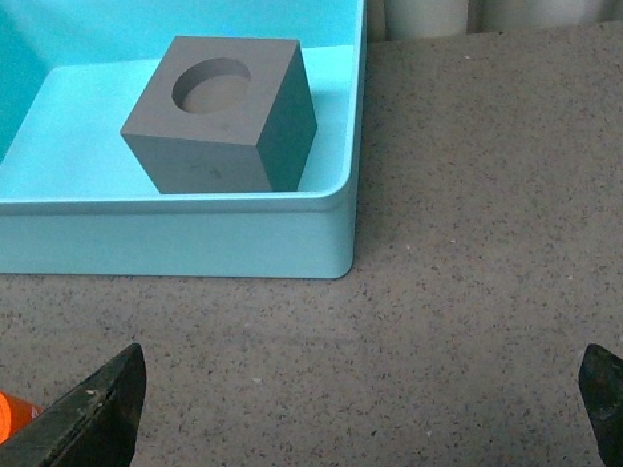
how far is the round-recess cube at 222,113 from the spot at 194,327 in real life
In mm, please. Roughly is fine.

Approximately 132 millimeters.

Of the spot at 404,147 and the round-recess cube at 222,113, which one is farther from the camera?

The spot at 404,147.

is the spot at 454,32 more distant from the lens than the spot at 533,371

Yes.

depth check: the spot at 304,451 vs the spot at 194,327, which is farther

The spot at 194,327.

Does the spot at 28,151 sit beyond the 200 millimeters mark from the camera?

Yes.

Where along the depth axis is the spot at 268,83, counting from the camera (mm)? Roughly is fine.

Approximately 316 millimeters.

